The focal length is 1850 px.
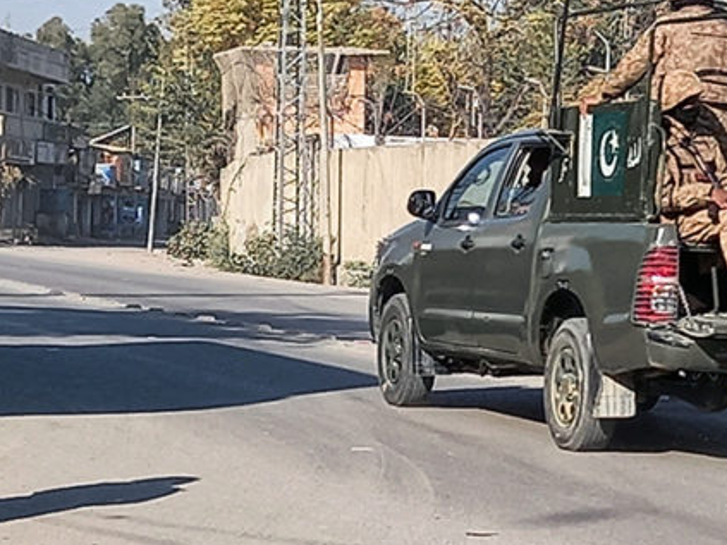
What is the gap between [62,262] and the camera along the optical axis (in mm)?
46535

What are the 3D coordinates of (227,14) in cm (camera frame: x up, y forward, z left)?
(861, 6188, 454)

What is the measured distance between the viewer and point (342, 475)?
33.7ft

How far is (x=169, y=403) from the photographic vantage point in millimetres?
13606

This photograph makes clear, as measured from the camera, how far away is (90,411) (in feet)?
42.8

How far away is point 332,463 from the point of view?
10725 mm

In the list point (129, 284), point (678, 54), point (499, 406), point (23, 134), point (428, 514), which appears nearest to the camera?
point (428, 514)

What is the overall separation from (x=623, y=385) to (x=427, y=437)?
1633 mm

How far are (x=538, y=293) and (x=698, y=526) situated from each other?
299 cm

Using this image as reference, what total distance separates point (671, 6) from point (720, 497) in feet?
10.0

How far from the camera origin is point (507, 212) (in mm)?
12344

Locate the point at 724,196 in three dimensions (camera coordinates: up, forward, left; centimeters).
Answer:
(42, 1034, -203)

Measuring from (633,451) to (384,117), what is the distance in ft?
132

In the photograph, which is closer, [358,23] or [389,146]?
[389,146]

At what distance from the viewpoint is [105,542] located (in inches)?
323

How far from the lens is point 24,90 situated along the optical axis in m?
79.8

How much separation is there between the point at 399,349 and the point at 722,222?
3972 mm

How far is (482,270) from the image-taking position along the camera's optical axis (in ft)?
40.6

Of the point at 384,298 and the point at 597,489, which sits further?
the point at 384,298

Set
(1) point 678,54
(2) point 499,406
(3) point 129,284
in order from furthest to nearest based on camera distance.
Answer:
(3) point 129,284, (2) point 499,406, (1) point 678,54

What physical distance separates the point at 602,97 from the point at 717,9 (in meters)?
0.86

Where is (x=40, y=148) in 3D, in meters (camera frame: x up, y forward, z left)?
(5.07, 75.97, 13.25)

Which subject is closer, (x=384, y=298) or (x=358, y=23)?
(x=384, y=298)
